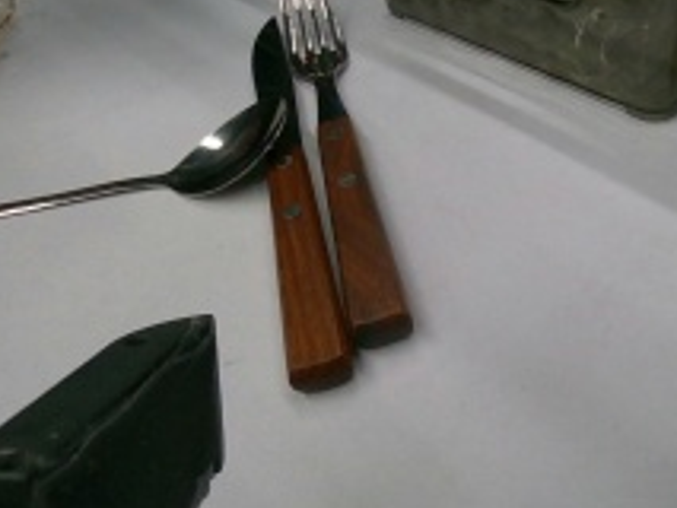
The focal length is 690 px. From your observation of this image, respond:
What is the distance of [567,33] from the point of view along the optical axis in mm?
229

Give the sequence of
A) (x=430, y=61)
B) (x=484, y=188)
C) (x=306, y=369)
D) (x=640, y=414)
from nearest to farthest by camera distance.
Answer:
(x=640, y=414)
(x=306, y=369)
(x=484, y=188)
(x=430, y=61)

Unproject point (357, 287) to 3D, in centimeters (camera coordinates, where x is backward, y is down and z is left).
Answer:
(-18.4, 0.9, -0.6)

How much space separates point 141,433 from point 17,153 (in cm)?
25.3

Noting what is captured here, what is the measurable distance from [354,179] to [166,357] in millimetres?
143

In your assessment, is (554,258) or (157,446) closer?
(157,446)

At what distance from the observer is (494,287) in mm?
186

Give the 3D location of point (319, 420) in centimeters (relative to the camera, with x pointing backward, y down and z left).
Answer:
(-16.9, 4.1, 0.4)

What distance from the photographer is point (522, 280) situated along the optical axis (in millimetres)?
185

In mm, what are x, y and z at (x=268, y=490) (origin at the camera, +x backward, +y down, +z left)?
(-159, 54, 15)

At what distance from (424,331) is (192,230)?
0.09 metres

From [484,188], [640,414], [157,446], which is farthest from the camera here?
[484,188]

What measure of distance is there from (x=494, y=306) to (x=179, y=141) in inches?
5.88

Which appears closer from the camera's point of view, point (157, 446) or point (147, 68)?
point (157, 446)

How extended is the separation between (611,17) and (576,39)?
18 mm

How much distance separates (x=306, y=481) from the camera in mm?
158

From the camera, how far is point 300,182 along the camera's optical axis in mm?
224

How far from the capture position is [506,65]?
26.4 centimetres

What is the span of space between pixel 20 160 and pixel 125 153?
0.04 meters

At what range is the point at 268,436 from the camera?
170 mm

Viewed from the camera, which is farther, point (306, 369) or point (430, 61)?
point (430, 61)

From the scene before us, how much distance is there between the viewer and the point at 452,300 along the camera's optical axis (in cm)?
18.6

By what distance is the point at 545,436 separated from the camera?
150mm
